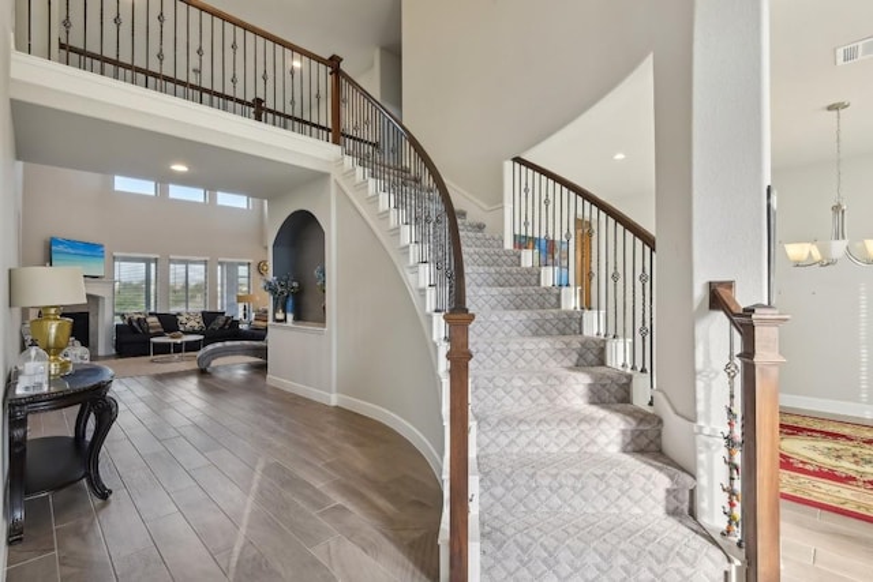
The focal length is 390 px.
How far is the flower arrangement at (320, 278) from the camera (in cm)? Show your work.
Endpoints: (320, 265), (322, 292)
Physical span ≈ 35.0 cm
Span in pixels = √((322 - 320)² + (292 - 265)²) = 27 px
Depth = focal length × physical span / span in pixels = 390 × 35.0 / 27 = 505.6 cm
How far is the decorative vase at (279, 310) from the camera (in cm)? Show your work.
Endpoints: (278, 296), (278, 322)
Physical span ≈ 36.4 cm
Span in pixels = 322 - 296 = 26 px
Depth = focal length × physical span / span in pixels = 390 × 36.4 / 26 = 546.0 cm
